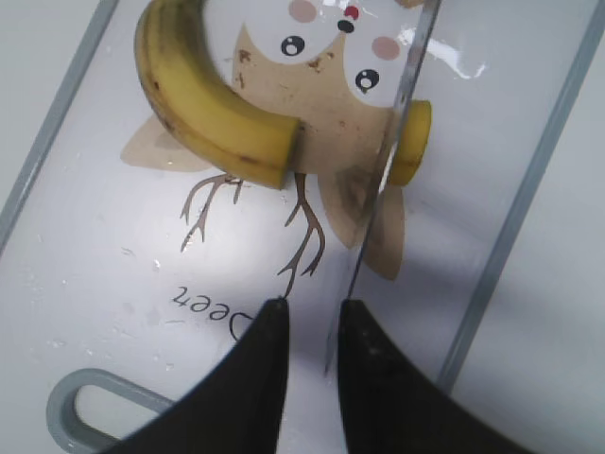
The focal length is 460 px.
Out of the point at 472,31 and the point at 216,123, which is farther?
the point at 472,31

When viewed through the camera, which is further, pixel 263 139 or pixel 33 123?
pixel 33 123

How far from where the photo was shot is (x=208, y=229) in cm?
22.1

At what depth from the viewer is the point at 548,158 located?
0.228 m

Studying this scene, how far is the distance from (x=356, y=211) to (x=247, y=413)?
0.521 ft

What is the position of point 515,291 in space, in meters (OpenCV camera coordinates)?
(0.103, 0.039, 0.228)

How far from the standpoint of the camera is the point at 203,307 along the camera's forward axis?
0.221m

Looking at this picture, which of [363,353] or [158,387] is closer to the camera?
[363,353]

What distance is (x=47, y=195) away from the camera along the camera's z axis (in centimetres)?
22.0

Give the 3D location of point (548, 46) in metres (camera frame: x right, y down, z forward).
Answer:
(0.119, -0.080, 0.228)

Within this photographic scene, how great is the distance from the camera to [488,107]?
225 mm

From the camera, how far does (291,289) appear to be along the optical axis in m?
0.221

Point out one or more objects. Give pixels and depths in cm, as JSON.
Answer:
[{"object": "banana", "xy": [213, 108], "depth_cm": 19.1}]

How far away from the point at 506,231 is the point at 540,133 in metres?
0.050

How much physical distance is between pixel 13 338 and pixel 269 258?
4.92 inches

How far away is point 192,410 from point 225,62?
18.2cm

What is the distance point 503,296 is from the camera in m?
0.228

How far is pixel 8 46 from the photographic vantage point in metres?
0.223
